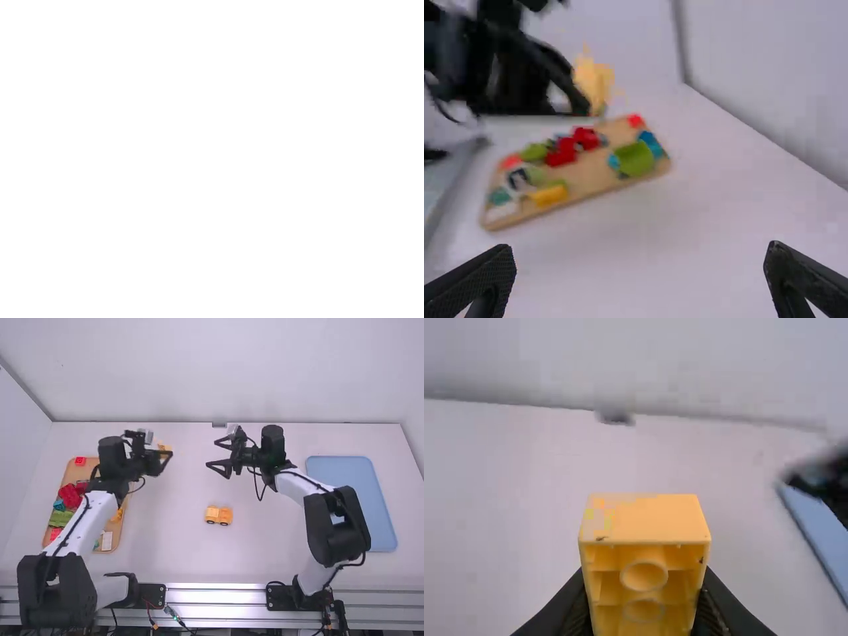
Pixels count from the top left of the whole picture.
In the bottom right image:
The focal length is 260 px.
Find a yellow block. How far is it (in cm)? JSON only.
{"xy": [649, 524], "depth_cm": 7.0}
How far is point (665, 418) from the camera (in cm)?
54.3
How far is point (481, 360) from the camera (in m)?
0.338
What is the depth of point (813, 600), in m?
0.457
